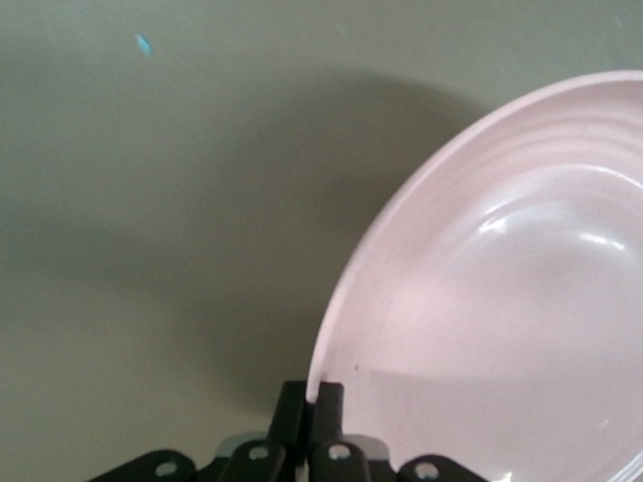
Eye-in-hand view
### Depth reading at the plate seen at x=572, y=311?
roughly 20.3 centimetres

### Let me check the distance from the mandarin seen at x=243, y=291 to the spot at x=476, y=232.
There isn't a mandarin in this view.

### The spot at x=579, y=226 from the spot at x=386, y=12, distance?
roughly 14.2 centimetres

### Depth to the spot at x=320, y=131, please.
roughly 27.5 centimetres

